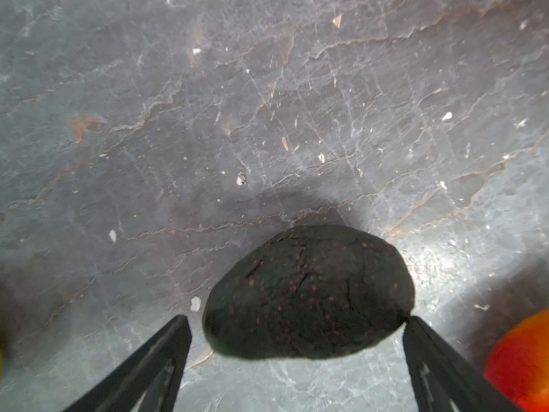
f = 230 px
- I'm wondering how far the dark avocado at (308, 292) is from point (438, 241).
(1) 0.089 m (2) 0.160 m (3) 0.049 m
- (1) 0.089 m
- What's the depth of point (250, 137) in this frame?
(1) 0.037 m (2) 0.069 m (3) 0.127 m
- (3) 0.127 m
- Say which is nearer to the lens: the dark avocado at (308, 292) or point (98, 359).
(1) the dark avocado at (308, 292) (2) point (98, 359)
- (1) the dark avocado at (308, 292)
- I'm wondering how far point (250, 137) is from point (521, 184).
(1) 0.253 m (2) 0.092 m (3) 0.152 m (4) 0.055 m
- (3) 0.152 m
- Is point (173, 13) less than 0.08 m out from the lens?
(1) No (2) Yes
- (1) No
